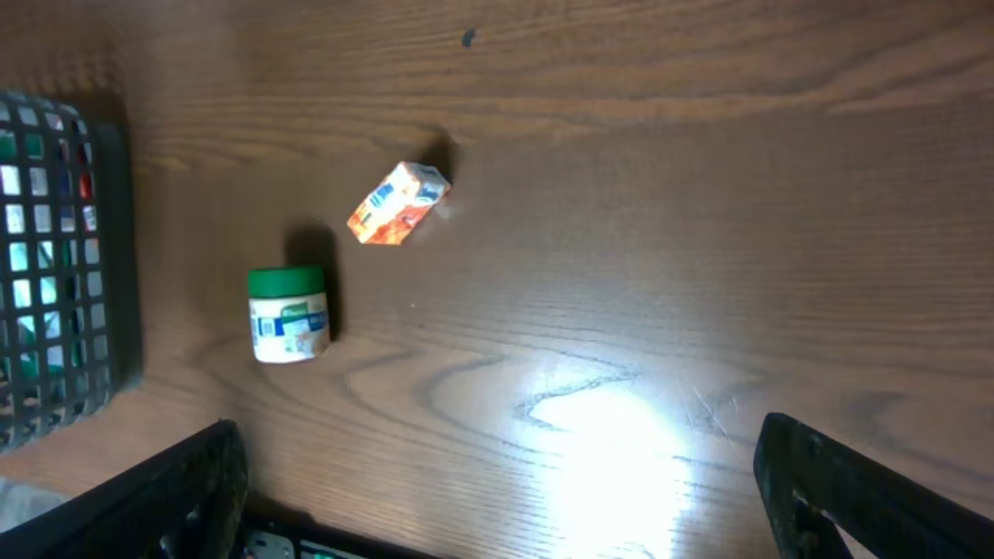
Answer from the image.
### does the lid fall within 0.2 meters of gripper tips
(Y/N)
N

